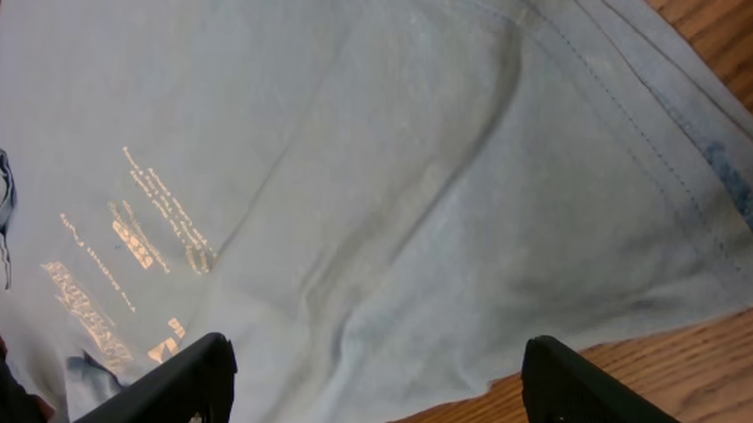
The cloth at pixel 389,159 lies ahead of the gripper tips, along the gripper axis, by 11.1cm.
